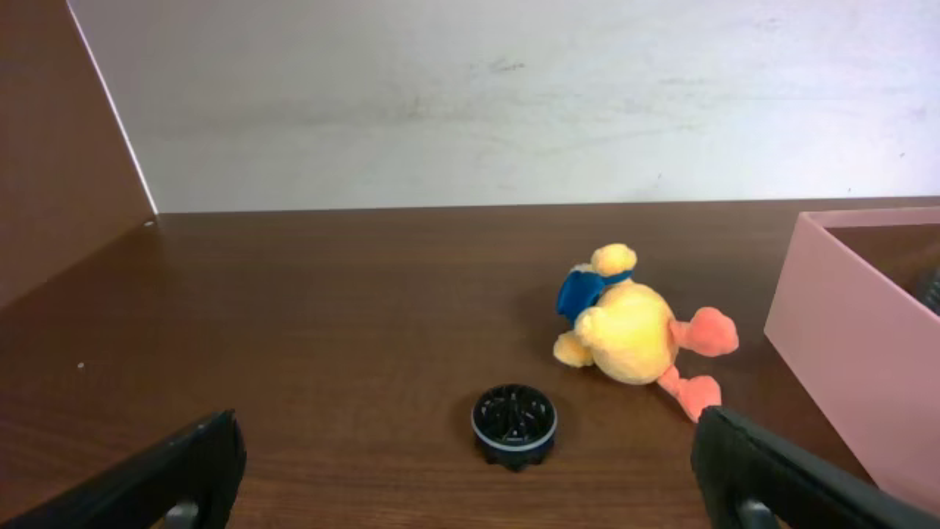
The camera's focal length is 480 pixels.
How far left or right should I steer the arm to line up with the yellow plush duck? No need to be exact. 100 millimeters right
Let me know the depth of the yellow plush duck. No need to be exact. 304 millimeters
